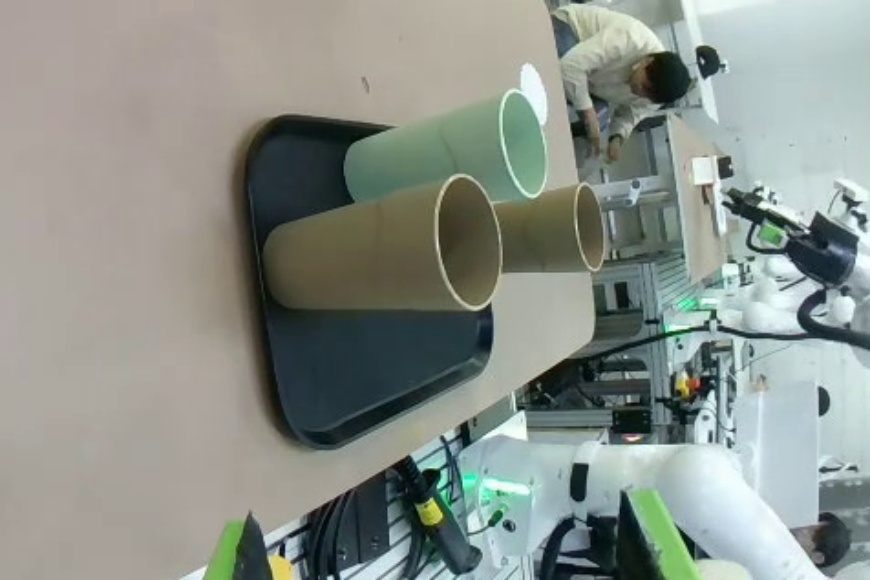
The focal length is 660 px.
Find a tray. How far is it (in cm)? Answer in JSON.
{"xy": [348, 372], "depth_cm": 54.9}
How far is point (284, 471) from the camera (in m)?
0.475
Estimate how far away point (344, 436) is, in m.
0.522
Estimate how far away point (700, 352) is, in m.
2.576
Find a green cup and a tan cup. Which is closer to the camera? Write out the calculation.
Green cup: pixel (490, 139), depth ~ 47.8 cm
Tan cup: pixel (417, 246), depth ~ 38.7 cm
Depths: 38.7 < 47.8
Closer to the camera: tan cup
